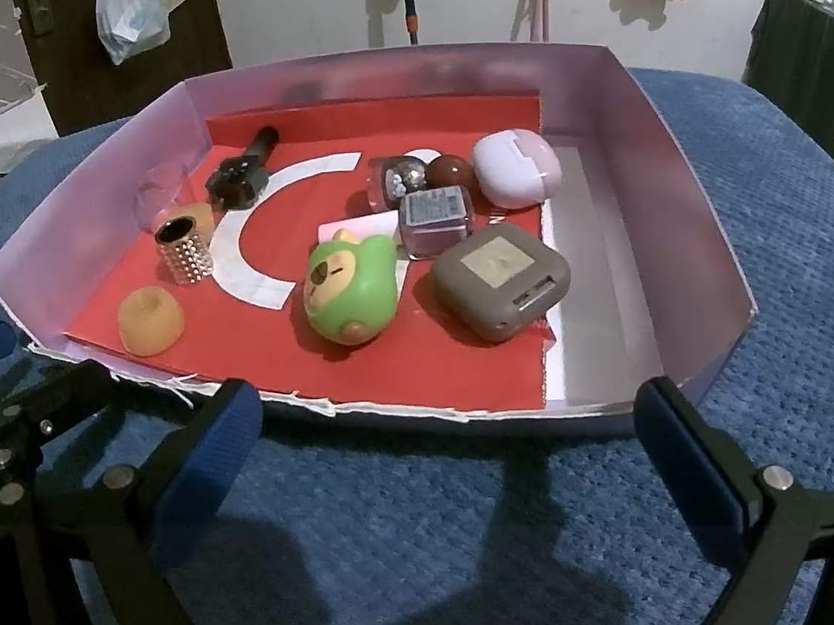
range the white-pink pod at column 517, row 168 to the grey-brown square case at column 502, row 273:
73 millimetres
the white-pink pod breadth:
45 millimetres
